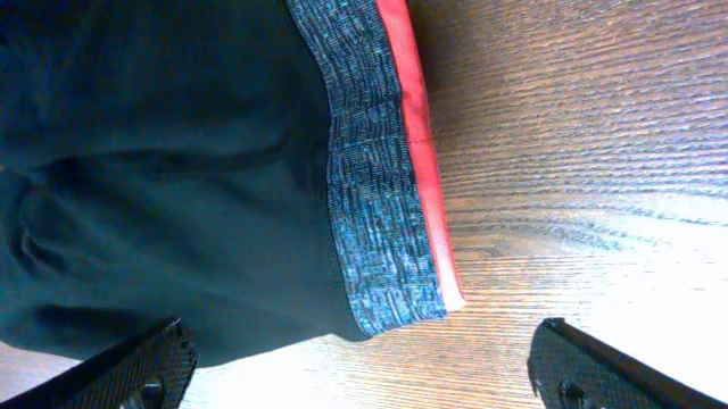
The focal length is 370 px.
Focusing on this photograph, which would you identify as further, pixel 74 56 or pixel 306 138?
pixel 74 56

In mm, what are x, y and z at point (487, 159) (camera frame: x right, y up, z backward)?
(52, 18, -152)

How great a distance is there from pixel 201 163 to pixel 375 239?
3.65 inches

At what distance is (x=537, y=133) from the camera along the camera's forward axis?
143 mm

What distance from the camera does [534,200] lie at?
0.491 feet

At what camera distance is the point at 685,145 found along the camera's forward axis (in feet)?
0.415

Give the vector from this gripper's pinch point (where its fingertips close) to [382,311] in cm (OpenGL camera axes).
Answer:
(0.9, -0.8, -5.0)

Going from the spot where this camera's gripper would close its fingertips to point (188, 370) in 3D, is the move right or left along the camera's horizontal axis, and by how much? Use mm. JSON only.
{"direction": "left", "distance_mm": 46}

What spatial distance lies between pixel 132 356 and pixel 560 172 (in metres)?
0.148

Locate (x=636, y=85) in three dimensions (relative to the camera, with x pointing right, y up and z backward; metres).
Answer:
(0.096, 0.041, -0.127)

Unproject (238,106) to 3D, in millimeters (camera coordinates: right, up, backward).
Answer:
(-54, 43, -163)

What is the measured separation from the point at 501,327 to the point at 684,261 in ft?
0.244

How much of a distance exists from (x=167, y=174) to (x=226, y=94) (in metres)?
0.051

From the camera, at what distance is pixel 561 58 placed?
0.436ft

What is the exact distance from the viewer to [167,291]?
0.208 meters

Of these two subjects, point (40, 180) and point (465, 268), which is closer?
point (465, 268)

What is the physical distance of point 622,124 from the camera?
0.431ft

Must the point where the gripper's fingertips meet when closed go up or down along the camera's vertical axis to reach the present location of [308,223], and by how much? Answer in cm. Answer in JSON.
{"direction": "up", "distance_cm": 2.6}

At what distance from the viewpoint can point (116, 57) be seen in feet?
0.605

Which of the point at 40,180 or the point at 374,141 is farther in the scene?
the point at 40,180

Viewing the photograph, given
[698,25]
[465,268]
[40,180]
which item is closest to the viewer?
[698,25]

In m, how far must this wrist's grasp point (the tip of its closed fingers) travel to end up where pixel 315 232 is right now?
0.065

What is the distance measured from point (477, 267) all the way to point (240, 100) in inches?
5.09

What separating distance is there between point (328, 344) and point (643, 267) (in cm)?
15.7

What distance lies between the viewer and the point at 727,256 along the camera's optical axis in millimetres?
131

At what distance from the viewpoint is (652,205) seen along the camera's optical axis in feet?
0.442

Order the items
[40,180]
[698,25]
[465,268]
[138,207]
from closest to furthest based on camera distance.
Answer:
1. [698,25]
2. [465,268]
3. [138,207]
4. [40,180]
